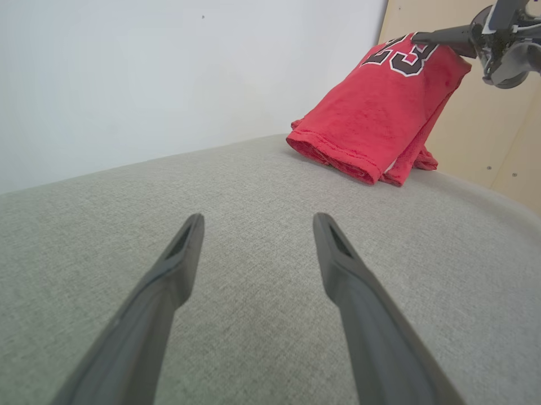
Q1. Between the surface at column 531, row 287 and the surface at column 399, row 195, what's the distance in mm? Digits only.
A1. 147

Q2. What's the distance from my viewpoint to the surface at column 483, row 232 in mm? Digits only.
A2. 260

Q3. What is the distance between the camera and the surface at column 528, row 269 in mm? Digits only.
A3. 211

